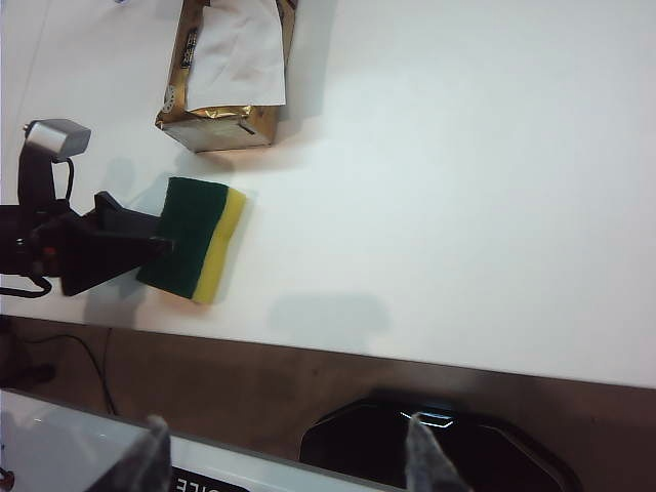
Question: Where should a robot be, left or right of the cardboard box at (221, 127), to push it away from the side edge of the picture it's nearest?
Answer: left

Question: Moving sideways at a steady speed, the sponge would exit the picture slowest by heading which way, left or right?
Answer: right

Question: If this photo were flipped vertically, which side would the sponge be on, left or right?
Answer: left

